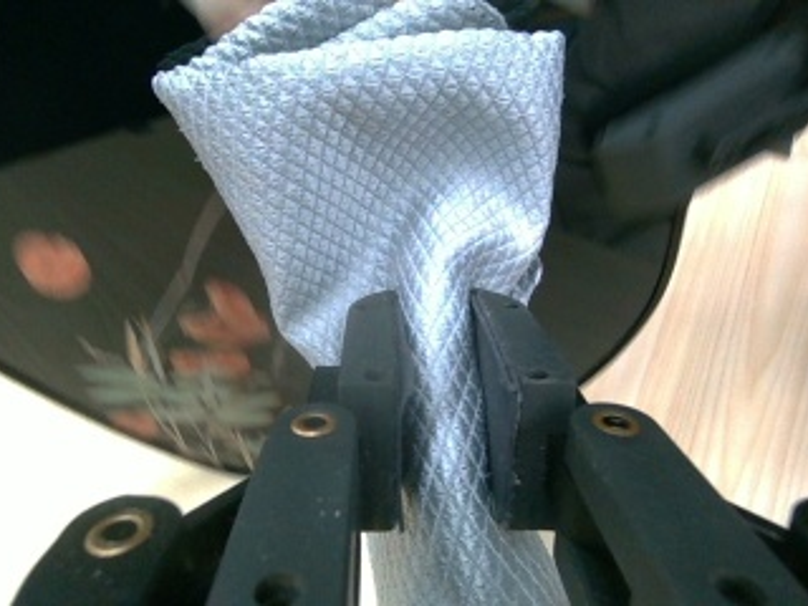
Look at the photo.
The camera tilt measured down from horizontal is 57°.
